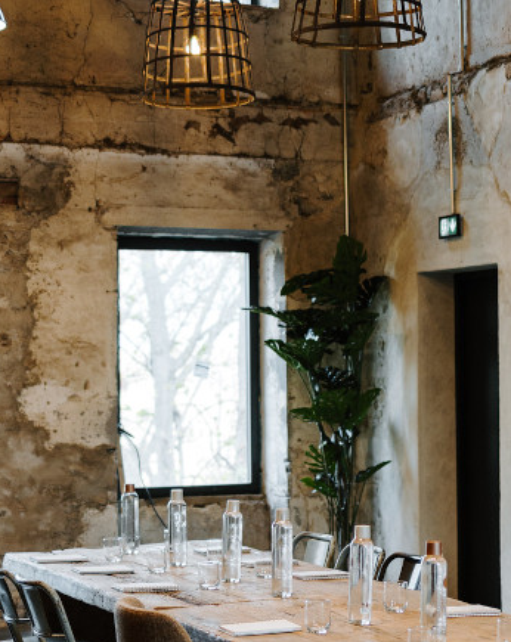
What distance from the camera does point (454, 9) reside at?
28.0 ft

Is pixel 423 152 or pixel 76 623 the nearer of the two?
pixel 76 623

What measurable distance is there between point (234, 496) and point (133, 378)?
3.38 ft

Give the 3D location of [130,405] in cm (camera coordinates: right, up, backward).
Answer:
(-81, -55, -952)

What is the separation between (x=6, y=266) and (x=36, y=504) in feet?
4.81

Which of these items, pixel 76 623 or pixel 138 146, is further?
pixel 138 146

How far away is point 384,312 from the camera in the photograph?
9.30 meters

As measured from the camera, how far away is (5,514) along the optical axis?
8.88 m

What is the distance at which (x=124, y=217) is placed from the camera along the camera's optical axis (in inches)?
363

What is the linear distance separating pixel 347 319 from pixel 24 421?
209cm

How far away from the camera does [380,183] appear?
9437 millimetres

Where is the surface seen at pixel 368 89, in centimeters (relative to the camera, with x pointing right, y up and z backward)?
(76, 156, -967)

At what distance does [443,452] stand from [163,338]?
6.78 feet

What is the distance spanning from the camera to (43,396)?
8994 mm

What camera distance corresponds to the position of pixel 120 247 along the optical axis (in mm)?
9521

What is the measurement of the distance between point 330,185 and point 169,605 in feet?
17.1

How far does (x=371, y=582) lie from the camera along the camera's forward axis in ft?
15.2

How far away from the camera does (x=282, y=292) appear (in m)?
9.30

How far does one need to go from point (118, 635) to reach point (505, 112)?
187 inches

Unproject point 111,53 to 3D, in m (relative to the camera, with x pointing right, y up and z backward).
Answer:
(-0.91, 1.69, -9.27)
